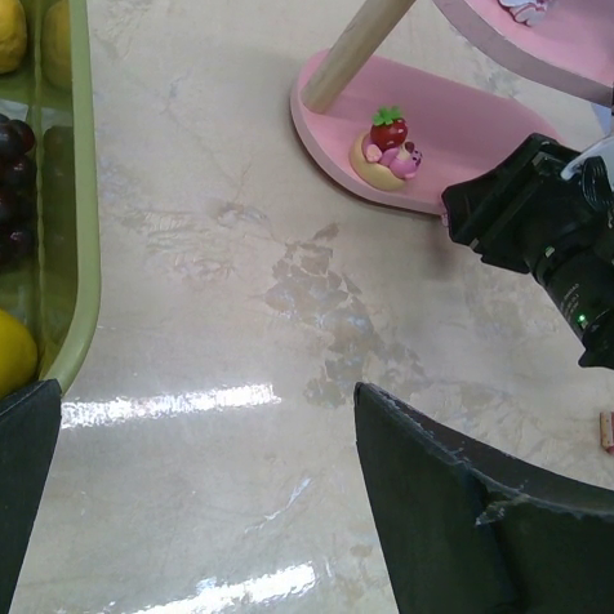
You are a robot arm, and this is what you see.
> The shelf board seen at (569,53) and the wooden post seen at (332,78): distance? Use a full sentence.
The actual distance between the shelf board seen at (569,53) and the wooden post seen at (332,78) is close to 6.9 inches.
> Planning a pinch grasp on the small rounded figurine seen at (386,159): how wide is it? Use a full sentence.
In reality, the small rounded figurine seen at (386,159) is 1.9 inches wide.
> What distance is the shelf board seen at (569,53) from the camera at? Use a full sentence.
As far as I can tell, the shelf board seen at (569,53) is 13.3 inches from the camera.
